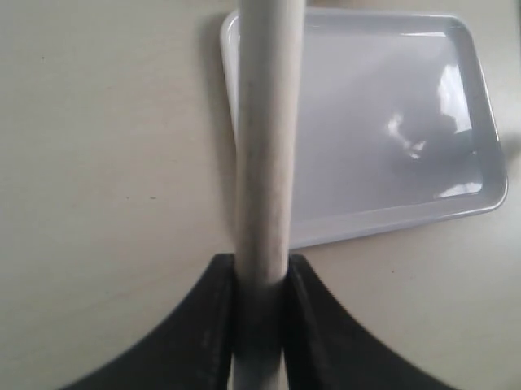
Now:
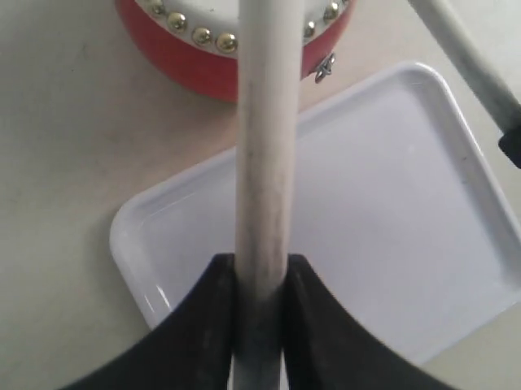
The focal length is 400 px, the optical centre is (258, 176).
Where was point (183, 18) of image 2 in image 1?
out of view
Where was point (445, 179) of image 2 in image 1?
[459, 108]
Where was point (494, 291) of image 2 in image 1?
[476, 199]
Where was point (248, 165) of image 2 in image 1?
moved
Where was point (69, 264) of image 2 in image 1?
[183, 39]
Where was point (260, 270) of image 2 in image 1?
moved
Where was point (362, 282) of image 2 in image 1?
[387, 152]
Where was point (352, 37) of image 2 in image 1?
out of view
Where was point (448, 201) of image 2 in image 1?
[458, 123]
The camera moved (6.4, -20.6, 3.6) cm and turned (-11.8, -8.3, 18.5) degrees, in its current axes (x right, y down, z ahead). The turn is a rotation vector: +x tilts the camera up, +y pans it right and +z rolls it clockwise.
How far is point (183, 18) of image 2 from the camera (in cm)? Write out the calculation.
Same point in image 1: out of view, so can't triangulate
Estimated depth ≈ 17.5 cm
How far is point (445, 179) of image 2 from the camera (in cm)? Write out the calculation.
Same point in image 1: (459, 108)
Lens distortion: small
With the camera's turn undone = (459, 108) rotated by (11.8, 8.3, -18.5) degrees = (504, -74)
Parallax in y = -74 − 179 = -253 px
Pixels from centre = -74 − 176 = -250 px
Depth = (focal length × move down − pixels from centre × move ahead) ÷ parallax = (400 × (-20.6) − (-250) × 3.6) ÷ (-253) = (-8240 − (-900)) ÷ (-253) = -7340 ÷ (-253) = 29.0 cm
